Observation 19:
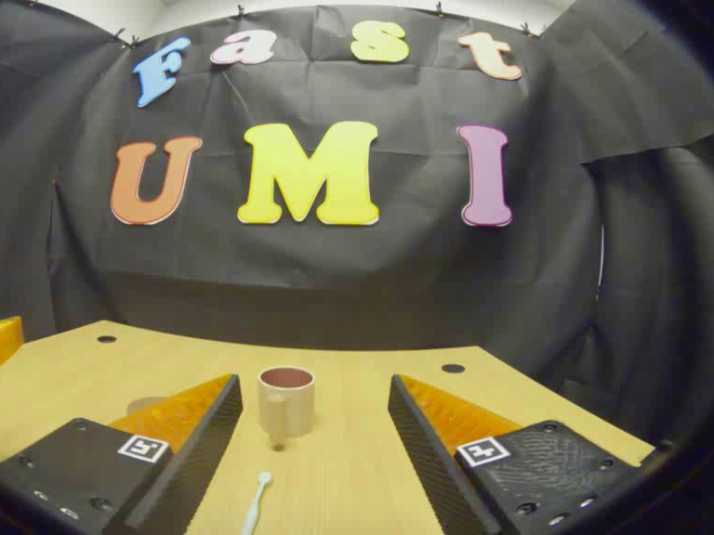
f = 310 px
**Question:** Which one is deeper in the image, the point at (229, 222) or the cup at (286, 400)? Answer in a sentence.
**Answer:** The more distant is the point at (229, 222).

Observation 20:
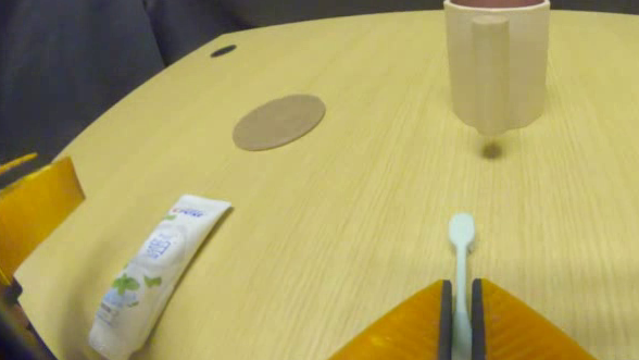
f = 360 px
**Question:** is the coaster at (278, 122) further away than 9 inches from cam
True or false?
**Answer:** true

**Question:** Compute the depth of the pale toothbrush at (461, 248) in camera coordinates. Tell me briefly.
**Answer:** Somewhere near 6.5 inches.

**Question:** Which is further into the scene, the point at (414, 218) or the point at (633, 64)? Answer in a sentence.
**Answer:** The point at (633, 64) is the farther one.

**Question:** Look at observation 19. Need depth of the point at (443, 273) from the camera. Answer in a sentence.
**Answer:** That's 28.8 inches.

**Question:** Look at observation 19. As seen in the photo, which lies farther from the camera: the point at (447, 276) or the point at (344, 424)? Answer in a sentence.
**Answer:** The point at (447, 276) sits farther back.

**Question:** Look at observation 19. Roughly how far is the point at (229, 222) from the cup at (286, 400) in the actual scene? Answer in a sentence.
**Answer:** The distance is about 21.7 inches.

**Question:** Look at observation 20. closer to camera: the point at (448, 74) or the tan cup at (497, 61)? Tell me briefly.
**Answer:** The tan cup at (497, 61), I think.

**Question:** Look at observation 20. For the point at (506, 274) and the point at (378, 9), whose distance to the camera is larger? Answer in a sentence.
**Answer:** That would be the point at (378, 9).

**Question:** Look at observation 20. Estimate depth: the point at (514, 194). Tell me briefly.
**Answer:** 7.3 inches or so.

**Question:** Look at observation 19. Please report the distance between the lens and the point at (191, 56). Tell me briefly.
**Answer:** 26.8 inches.

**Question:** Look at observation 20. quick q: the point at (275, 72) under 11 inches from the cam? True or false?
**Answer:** false

